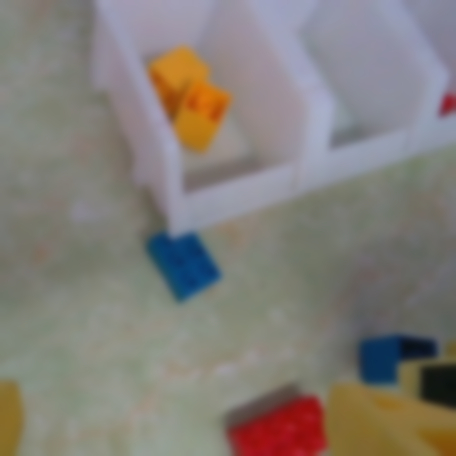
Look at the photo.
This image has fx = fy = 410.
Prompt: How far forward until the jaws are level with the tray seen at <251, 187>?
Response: 20.5 cm.

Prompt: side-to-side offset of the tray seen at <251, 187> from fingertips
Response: Right by 5.4 cm.

